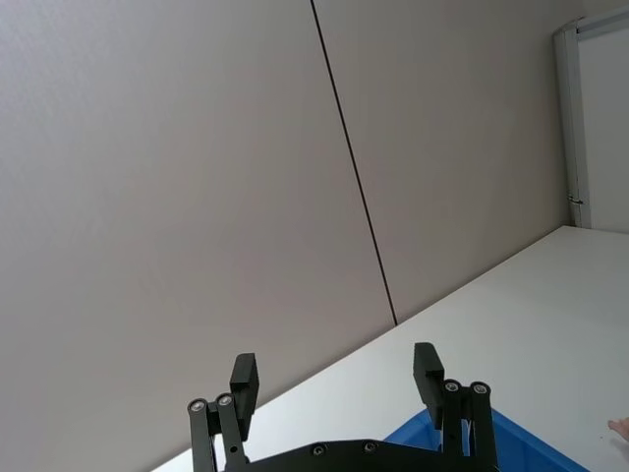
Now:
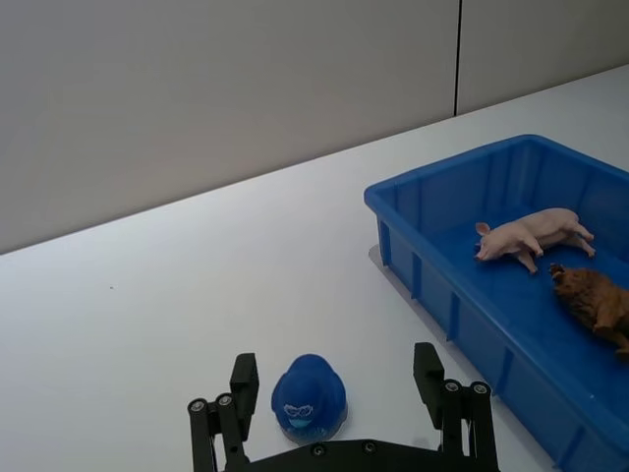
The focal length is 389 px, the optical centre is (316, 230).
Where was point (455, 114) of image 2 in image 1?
[396, 323]
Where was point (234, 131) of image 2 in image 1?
[173, 400]
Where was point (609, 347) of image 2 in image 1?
out of view
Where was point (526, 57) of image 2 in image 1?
[444, 256]
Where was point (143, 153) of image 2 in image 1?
[73, 453]
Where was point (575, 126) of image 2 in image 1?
[505, 324]
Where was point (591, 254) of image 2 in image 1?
out of view
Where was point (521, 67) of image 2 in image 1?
[443, 265]
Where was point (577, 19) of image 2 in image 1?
[477, 218]
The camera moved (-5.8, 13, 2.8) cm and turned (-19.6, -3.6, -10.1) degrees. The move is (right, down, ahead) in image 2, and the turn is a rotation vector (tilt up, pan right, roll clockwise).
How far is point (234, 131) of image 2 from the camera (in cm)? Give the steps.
Match in image 1: (173, 400)
Lens distortion: small
With the camera's turn undone = (173, 400) rotated by (19.6, 3.6, 10.1) degrees = (196, 234)
Parallax in y = 234 - 131 = 103 px
Pixels from centre = 234 - 230 = 4 px
Depth = (focal length × move down - pixels from centre × move ahead) / parallax = (389 × 13 - 4 × 2.8) / 103 = (5057 - 11.2) / 103 = 5045.8 / 103 = 49.0 cm
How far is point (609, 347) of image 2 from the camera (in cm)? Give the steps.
Match in image 1: out of view, so can't triangulate
Estimated depth ≈ 24.5 cm
